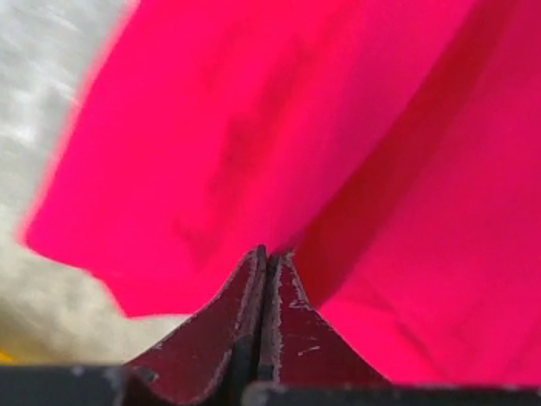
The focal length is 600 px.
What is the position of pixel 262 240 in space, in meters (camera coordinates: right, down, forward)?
(-0.003, 0.013, 0.216)

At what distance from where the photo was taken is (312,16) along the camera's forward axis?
0.203 m

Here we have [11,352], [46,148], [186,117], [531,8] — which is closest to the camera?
[531,8]

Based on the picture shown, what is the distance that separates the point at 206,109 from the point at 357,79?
55 millimetres

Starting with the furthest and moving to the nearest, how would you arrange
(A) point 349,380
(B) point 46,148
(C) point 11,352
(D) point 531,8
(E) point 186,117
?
(C) point 11,352
(B) point 46,148
(E) point 186,117
(D) point 531,8
(A) point 349,380

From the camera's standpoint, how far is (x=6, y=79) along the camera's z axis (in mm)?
244

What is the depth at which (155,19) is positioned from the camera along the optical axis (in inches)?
8.49

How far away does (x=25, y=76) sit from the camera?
0.242m

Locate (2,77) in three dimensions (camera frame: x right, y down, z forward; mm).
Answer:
(-107, -50, 244)

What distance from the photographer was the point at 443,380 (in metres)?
0.227

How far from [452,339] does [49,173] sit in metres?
0.173

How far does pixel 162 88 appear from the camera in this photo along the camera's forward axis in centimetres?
21.8

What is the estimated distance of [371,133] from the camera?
0.656ft

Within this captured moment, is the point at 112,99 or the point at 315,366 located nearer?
the point at 315,366

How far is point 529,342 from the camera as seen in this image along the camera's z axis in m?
0.214

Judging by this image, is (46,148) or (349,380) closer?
(349,380)

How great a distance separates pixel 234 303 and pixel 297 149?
10.9 centimetres

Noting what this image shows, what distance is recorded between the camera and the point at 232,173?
0.716 ft

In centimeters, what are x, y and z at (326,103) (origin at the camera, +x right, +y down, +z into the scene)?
(1.9, -3.4, 20.4)

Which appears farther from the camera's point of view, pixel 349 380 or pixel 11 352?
pixel 11 352

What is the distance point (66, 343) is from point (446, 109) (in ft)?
0.620
